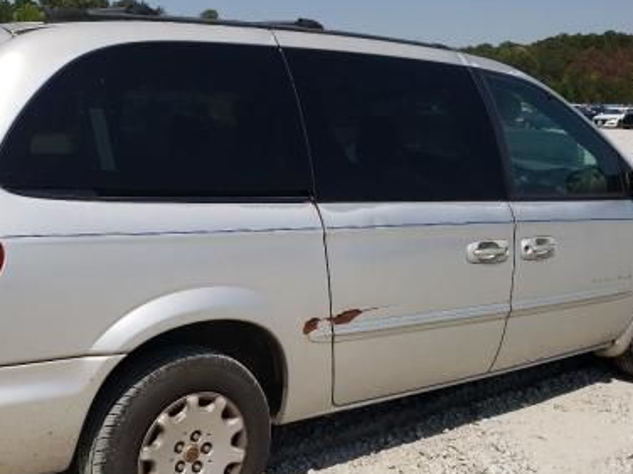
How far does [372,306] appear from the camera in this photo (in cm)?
343

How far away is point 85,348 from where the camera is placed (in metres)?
2.67

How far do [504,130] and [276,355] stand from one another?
1.69 m

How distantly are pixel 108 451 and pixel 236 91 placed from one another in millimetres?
1409

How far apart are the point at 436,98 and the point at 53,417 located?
2262mm

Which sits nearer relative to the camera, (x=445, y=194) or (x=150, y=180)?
(x=150, y=180)

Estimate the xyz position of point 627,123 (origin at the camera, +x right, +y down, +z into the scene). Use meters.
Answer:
(18.24, -6.65, 50.88)

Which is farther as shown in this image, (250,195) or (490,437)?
(490,437)

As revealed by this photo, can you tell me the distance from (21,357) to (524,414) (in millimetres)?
2928

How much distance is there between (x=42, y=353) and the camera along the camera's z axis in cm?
259

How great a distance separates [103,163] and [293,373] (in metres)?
1.12

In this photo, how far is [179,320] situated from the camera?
2850 mm

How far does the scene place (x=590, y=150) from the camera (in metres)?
4.57

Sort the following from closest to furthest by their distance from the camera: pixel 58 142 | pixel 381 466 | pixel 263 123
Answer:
pixel 58 142 → pixel 263 123 → pixel 381 466

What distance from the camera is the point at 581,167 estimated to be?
448cm

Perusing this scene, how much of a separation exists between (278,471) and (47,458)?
1.31 m

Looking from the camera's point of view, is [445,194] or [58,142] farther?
[445,194]

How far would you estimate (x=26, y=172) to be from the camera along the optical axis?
8.51ft

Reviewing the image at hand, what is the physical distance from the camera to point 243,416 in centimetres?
311

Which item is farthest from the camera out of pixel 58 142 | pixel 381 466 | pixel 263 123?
pixel 381 466

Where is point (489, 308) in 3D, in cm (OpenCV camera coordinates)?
(80, 33, 392)

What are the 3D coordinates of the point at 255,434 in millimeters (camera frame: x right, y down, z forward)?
(-234, 753, 3150)

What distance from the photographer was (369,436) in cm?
416
